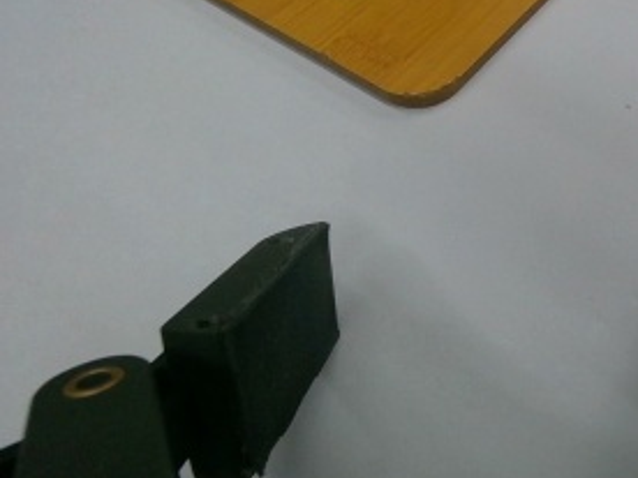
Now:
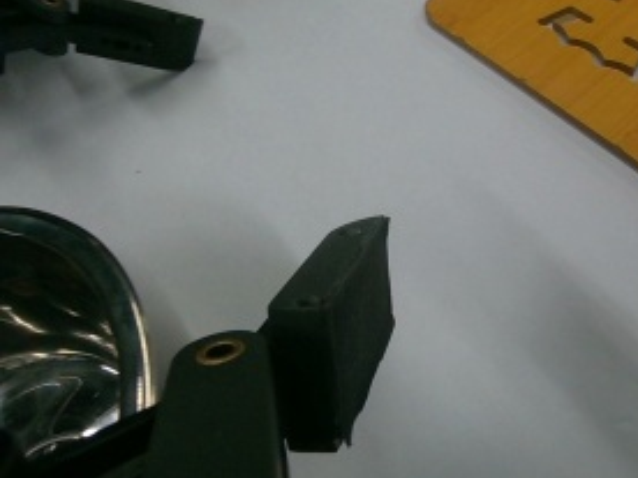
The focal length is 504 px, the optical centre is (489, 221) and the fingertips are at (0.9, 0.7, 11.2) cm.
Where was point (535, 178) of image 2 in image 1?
[223, 101]
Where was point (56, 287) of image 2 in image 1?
out of view
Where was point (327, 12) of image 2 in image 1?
out of view
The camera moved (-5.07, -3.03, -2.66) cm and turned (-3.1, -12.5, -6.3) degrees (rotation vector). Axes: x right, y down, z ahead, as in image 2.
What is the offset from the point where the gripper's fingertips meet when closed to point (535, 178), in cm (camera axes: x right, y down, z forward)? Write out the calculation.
Match in image 1: (223, 101)
Lens distortion: small
With the camera's turn undone = (223, 101) rotated by (3.1, 12.5, 6.3) degrees = (363, 62)
Parallax in x = 363 − 535 = -172 px
Pixels from centre = 363 − 489 = -126 px
Depth = (focal length × move right − pixels from centre × move ahead) / parallax = (504 × (-5.07) − (-126) × (-2.66)) / (-172) = (-2555.28 − 335.16) / (-172) = -2890.44 / (-172) = 16.8 cm
Right of the camera = (x − centre x) × depth / focal length = (535 − 489) × 16.8 / 504 = 1.5 cm
Down from the camera = (y − centre y) × depth / focal length = (178 − 221) × 16.8 / 504 = -1.4 cm
Offset = (right, down, depth) − fingertips = (1.5, -1.4, 16.8) − (0.9, 0.7, 11.2) = (0.6, -2.1, 5.6) cm
Would the fingertips close on that exact spot? no
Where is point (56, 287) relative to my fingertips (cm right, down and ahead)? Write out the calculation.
Match in image 1: out of view, so can't triangulate
Depth by eye ≈ 14.4 cm
Right of the camera = (x − centre x) × depth / focal length = (56 − 489) × 14.4 / 504 = -12.4 cm
Down from the camera = (y − centre y) × depth / focal length = (287 − 221) × 14.4 / 504 = 1.9 cm
Offset = (right, down, depth) − fingertips = (-12.4, 1.9, 14.4) − (0.9, 0.7, 11.2) = (-13.3, 1.2, 3.2) cm
Would the fingertips close on that exact spot? no
